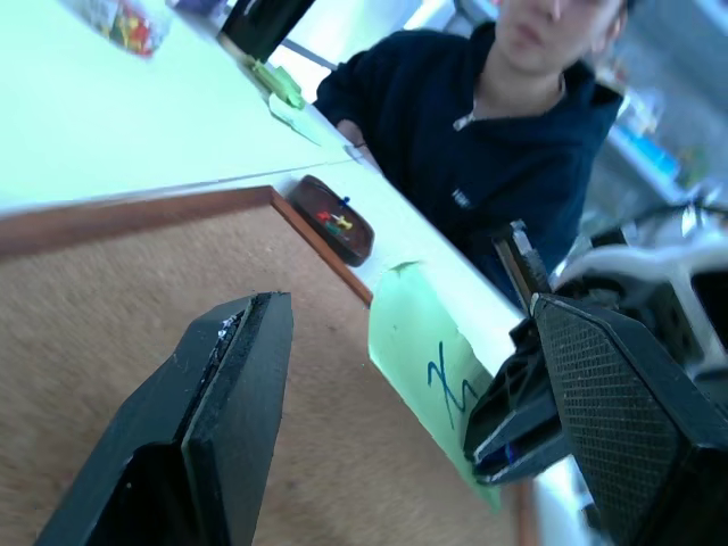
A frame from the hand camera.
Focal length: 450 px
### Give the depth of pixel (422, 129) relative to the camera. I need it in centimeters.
76.4 centimeters.

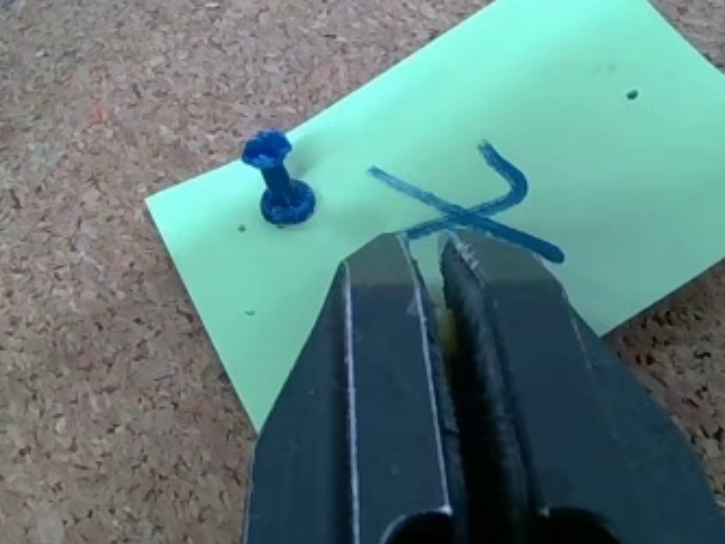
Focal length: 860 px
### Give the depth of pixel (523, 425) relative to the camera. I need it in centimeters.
6.5 centimeters.

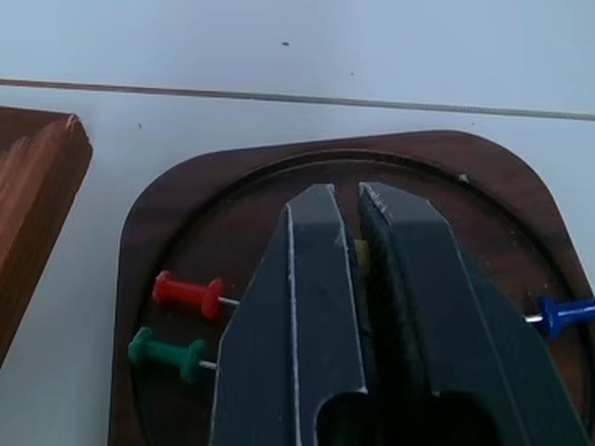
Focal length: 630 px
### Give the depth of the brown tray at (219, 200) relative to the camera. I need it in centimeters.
14.4 centimeters.

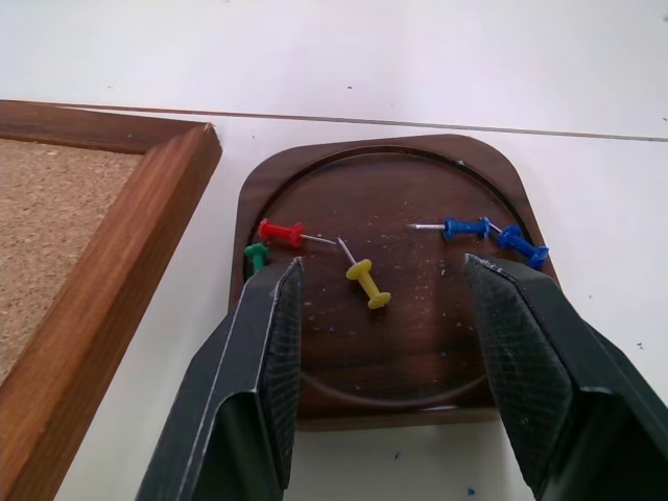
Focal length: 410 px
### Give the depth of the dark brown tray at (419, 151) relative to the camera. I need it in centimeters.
15.2 centimeters.

